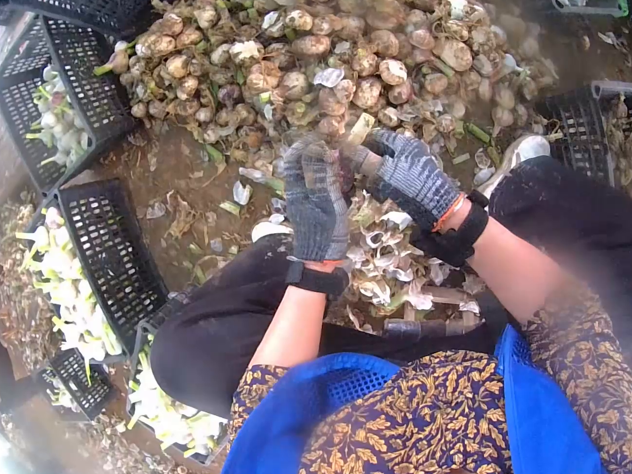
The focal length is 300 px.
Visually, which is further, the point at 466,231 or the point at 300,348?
the point at 300,348

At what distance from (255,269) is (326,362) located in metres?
0.24

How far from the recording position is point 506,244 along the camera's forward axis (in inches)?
9.62

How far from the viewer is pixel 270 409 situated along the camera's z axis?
0.775ft

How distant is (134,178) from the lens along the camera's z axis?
70.8 cm

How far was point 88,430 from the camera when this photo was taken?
109.3 centimetres

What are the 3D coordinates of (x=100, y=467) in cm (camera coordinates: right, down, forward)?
(-137.2, 139.4, 106.5)

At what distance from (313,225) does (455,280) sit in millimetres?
478

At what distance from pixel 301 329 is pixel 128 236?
66.8 centimetres

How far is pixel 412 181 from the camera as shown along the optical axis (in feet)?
0.85

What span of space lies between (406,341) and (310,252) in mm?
257

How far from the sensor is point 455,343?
1.402 ft

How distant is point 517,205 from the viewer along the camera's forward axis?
1.439ft

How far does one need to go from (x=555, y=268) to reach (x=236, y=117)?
23.11 inches

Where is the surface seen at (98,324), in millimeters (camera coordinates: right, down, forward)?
(-493, 184, 523)

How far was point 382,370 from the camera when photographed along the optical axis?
30.8cm

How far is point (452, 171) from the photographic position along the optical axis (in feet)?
1.88

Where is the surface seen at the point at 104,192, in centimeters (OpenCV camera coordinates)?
(-64.1, -15.1, 73.9)

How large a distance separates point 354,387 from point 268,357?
0.11m

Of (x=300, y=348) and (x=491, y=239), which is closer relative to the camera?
(x=491, y=239)
